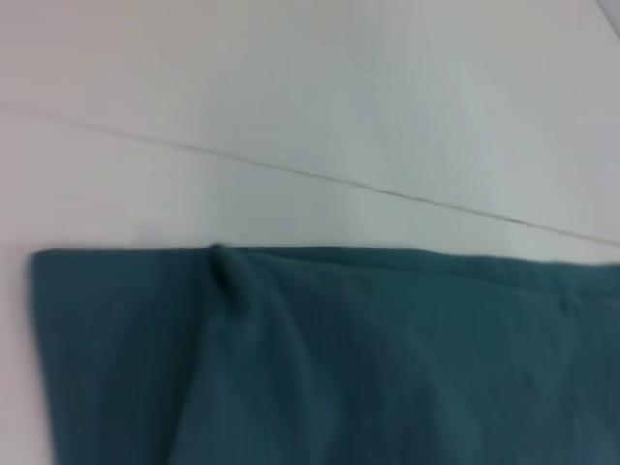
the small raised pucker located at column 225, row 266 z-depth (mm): 323
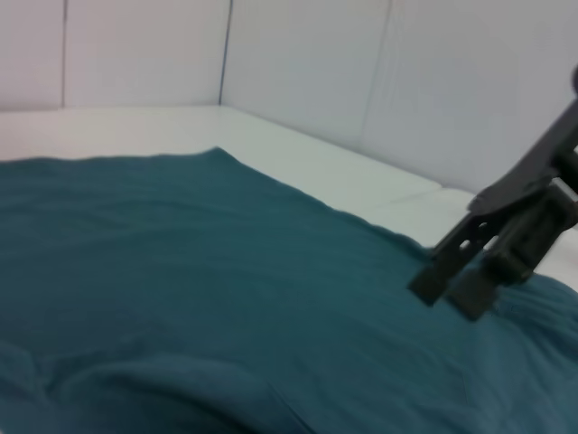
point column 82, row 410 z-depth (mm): 323
